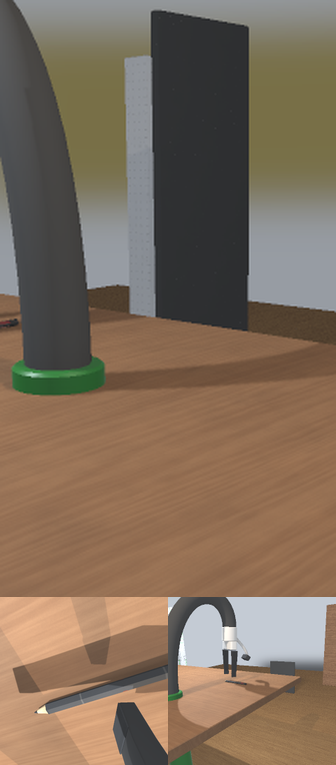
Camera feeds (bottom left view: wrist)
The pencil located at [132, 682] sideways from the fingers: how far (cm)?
Right: 5.5 cm

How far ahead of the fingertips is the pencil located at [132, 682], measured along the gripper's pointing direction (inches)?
0.9 in

